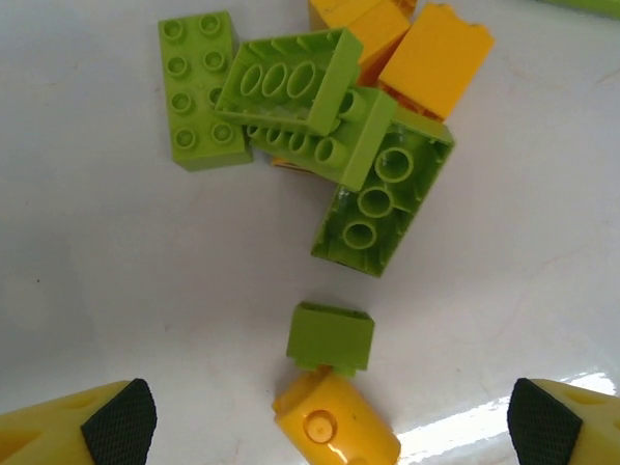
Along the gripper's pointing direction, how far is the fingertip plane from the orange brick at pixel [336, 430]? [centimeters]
Approx. 4.0 cm.
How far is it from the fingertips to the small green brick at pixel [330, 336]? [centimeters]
It measures 6.2 cm.
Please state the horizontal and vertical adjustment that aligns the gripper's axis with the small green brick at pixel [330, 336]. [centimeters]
Move 0.1 cm to the right and 2.5 cm down.
